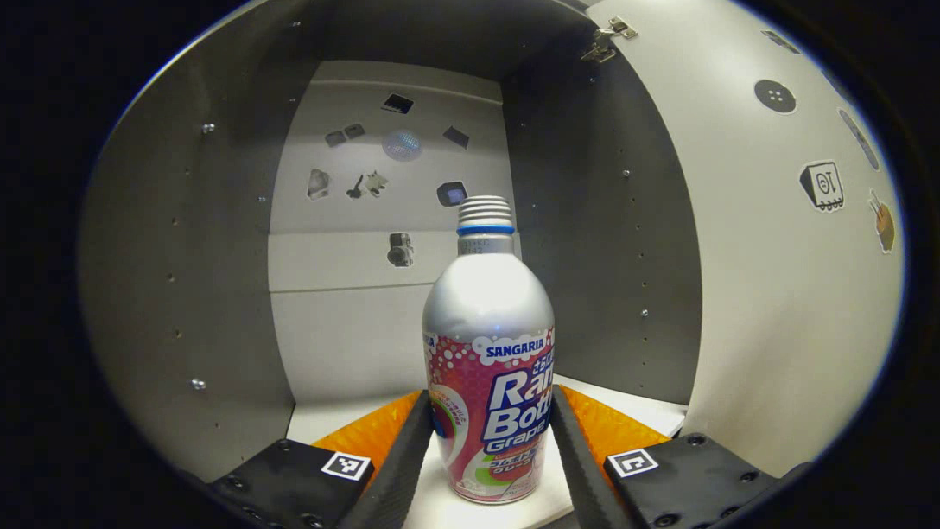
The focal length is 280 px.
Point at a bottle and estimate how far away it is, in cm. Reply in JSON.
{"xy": [487, 321], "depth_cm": 9.6}
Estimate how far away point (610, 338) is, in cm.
28.0
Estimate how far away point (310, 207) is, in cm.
28.3
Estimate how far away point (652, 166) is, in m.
0.22
